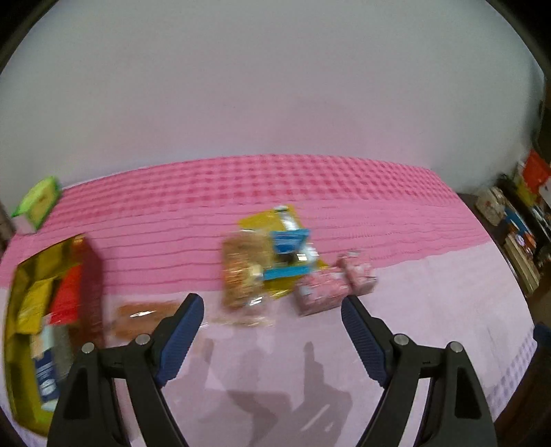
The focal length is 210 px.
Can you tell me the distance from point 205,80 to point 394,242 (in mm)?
414

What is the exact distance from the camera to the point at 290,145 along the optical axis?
41.6 cm

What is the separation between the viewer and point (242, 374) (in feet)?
0.500

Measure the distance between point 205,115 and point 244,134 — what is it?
0.089m

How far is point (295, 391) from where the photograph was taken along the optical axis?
144 mm

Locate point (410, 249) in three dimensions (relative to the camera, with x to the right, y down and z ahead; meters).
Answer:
(0.203, 0.017, 0.263)

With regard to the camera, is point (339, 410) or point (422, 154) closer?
point (339, 410)

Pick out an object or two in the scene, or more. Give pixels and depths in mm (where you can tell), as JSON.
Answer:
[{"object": "green box", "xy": [40, 199]}, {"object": "flat brown packet", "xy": [145, 318], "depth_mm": 161}, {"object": "blue packet", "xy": [288, 241], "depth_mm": 211}, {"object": "bed", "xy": [430, 309], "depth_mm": 196}, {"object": "yellow packet", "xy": [267, 220], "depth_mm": 249}, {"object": "open gold box", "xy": [21, 285]}]

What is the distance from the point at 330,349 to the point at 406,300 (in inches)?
4.52

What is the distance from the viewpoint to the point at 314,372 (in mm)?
156

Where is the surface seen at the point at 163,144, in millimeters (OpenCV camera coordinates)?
(-223, -190, 359)

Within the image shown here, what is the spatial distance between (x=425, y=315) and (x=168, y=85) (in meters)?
0.533

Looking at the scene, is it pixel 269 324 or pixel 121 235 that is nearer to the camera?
pixel 269 324

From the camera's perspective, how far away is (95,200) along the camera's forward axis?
0.305m

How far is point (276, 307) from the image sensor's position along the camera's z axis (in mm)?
200

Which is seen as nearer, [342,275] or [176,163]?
[342,275]

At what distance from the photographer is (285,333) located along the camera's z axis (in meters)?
0.182

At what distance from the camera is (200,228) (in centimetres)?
26.5
